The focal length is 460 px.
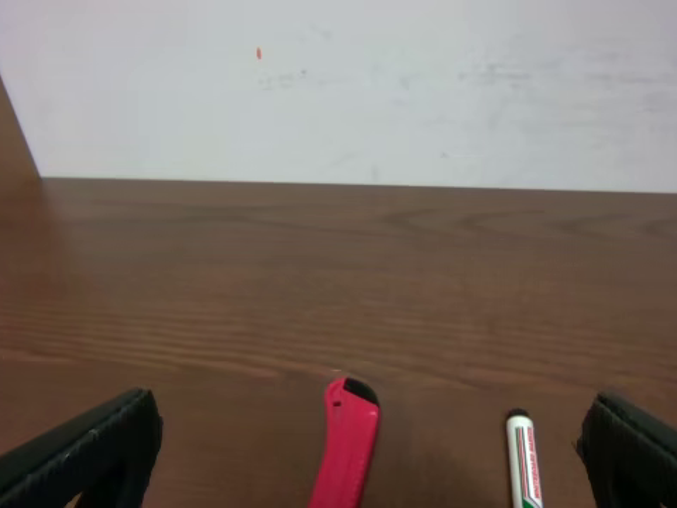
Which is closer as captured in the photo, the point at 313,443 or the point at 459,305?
the point at 313,443

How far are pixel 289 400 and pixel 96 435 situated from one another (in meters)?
0.247

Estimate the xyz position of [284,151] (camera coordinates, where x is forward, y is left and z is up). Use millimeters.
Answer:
(612, 71, 135)

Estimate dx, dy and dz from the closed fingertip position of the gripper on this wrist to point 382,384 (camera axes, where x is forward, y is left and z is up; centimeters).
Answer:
(22.8, -2.7, -5.8)

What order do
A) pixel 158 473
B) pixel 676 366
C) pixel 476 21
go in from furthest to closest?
pixel 476 21 > pixel 676 366 > pixel 158 473

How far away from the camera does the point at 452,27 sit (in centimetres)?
49.7

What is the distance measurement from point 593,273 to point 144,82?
0.569 metres

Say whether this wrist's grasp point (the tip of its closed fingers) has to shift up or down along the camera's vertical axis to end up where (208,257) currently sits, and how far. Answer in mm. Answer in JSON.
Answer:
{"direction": "up", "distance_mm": 30}

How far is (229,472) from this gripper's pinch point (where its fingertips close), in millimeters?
213

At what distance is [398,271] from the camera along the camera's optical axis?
443 millimetres

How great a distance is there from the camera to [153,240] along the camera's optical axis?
0.523 m

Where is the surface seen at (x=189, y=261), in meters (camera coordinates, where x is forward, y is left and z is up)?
(0.480, 0.152, -0.008)

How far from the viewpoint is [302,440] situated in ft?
0.942

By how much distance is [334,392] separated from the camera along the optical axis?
0.988 feet

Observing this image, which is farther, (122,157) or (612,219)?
(122,157)

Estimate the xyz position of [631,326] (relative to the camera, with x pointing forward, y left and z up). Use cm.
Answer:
(35.6, -23.8, -5.9)

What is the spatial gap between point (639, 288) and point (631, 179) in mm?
218

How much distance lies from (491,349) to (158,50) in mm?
515

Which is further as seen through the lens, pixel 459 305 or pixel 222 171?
pixel 222 171

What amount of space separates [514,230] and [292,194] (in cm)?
28.6

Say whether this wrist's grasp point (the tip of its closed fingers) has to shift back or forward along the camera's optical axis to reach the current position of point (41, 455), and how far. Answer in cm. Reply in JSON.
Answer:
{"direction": "back", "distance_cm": 2.6}

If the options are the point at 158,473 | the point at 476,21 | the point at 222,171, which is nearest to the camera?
the point at 158,473

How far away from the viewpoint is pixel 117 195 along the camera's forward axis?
0.638 meters

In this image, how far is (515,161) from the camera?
565mm

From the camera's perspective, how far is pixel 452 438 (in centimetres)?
28.1

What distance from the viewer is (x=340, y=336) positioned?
0.370 meters

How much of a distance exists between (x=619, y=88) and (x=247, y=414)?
1.698ft
